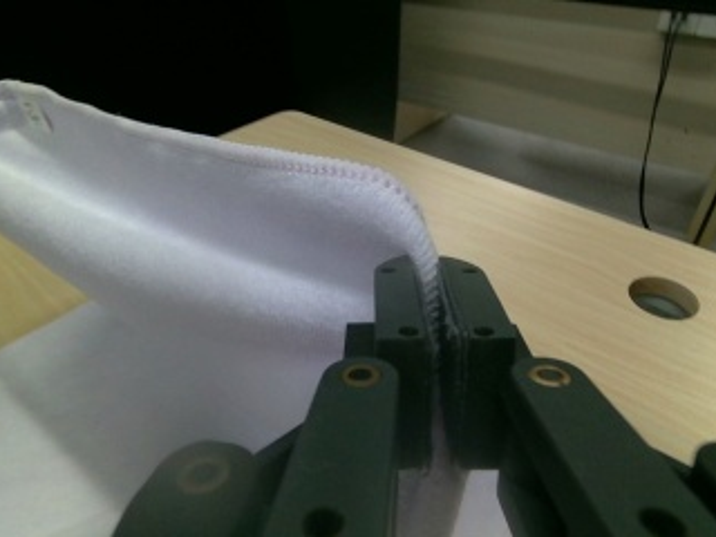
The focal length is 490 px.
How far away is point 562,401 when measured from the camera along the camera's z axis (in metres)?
0.06

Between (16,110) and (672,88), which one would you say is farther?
(672,88)

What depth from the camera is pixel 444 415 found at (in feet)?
0.28

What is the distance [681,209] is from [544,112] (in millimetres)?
567

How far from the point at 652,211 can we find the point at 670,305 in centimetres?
139.2

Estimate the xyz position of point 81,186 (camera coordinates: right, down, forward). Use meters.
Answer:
(-0.129, -0.038, 0.232)

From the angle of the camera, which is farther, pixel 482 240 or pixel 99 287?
pixel 482 240

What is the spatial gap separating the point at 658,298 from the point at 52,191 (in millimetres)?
403

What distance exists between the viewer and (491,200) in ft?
1.59

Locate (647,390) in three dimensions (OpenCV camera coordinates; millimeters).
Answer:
(184, 77, 298)

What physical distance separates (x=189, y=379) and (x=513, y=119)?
1.43 m

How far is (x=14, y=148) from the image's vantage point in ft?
0.86

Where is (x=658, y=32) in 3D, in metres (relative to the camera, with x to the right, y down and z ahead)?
(0.733, -0.575, 1.140)

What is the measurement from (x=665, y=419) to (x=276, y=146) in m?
0.51

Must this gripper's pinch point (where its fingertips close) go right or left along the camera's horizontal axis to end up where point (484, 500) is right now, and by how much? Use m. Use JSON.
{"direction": "right", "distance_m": 0.053}

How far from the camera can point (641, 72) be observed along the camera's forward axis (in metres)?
1.21

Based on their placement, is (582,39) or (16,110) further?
(582,39)

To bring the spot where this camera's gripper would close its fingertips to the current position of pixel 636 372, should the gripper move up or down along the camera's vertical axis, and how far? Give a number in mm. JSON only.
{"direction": "down", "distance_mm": 62}

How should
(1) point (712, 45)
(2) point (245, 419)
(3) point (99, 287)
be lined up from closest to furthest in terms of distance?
(3) point (99, 287)
(2) point (245, 419)
(1) point (712, 45)

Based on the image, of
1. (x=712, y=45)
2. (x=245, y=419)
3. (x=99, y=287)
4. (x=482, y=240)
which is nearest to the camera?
(x=99, y=287)

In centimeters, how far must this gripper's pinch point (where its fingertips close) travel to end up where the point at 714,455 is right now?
6.6

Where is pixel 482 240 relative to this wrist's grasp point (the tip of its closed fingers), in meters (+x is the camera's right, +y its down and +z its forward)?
(0.098, -0.032, 0.323)

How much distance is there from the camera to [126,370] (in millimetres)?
346

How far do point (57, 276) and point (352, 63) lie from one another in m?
1.09

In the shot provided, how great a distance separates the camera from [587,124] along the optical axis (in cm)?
136.9

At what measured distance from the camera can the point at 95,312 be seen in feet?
1.31

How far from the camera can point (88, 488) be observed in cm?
27.5
